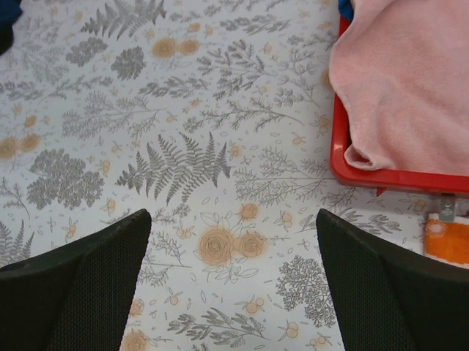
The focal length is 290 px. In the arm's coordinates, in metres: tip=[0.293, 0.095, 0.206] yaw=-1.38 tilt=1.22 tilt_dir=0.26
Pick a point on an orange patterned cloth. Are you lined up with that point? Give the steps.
Orange patterned cloth: pixel (447, 239)
Going straight down, the gripper lands at: (264, 251)
Gap right in the image ~ 0.184 m
Gap up in the image ~ 0.008 m
Image right, in the arm's axes = (cos(yaw), sin(yaw)) = (cos(-1.38), sin(-1.38)) = (0.190, -0.982)
Image up, in the arm's axes = (-sin(yaw), cos(yaw)) = (0.982, 0.190)
Move = gap right * image right + gap up * image up = 0.184 * (0.190, -0.982) + 0.008 * (0.982, 0.190) = (0.043, -0.179) m
Target = tip + move = (0.293, 0.095) + (0.043, -0.179) = (0.336, -0.084) m
Distance to move = sqrt(0.043**2 + (-0.179)**2) = 0.184 m
Lined up (within 0.02 m)? 0.184 >= 0.02, so no
